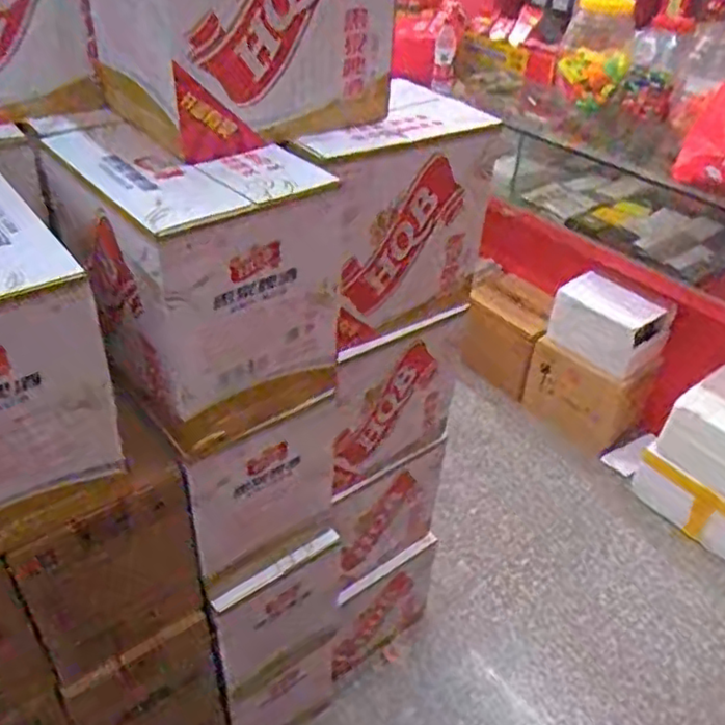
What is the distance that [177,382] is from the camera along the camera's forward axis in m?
0.768

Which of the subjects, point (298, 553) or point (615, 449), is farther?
point (615, 449)

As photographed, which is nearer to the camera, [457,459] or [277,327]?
[277,327]

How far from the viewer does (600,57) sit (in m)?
2.223

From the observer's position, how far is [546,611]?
5.584 ft

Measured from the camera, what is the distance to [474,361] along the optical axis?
2.260 m

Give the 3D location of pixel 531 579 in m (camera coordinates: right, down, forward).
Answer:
(0.435, 0.558, 1.772)

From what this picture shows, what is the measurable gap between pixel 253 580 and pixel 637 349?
1408 millimetres

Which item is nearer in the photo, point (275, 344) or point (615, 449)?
point (275, 344)

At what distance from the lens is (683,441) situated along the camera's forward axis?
6.148 feet

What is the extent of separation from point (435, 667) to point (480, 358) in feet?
3.254

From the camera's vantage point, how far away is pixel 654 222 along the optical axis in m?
2.057

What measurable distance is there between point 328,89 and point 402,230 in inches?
8.23

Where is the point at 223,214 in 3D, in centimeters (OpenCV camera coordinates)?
(-14.5, -15.4, 71.7)

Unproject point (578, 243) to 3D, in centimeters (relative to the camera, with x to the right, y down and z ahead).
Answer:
(68.5, -37.8, 218.5)

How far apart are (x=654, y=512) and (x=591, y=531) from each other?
8.82 inches

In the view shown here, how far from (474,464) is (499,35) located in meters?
1.663

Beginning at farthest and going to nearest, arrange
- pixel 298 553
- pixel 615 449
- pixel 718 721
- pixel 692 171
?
pixel 615 449 → pixel 692 171 → pixel 718 721 → pixel 298 553

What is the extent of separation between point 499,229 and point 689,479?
940mm

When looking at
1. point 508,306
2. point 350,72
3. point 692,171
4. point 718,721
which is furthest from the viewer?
point 508,306

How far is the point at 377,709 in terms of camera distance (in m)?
1.444

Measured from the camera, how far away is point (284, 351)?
847 millimetres

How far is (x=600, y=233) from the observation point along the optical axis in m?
2.151
